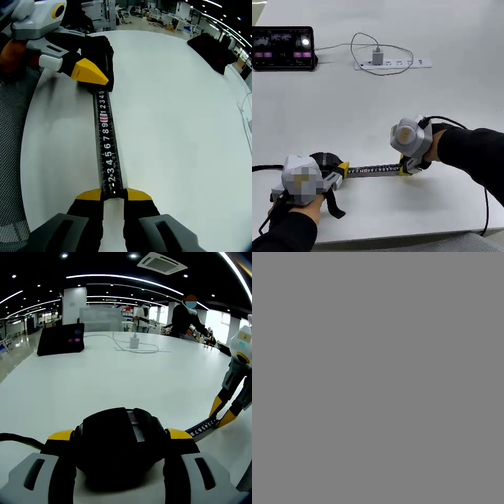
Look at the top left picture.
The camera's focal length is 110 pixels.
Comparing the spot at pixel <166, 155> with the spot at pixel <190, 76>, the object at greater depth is the spot at pixel <190, 76>.
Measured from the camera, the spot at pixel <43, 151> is 13 cm away.
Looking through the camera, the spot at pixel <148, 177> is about 13 cm away.
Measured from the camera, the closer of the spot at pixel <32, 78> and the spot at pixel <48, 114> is the spot at pixel <48, 114>.
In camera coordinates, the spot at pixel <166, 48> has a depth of 29 cm.
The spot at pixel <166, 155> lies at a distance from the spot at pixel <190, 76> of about 22 cm.
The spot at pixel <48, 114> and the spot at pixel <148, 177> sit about 19 cm from each other.
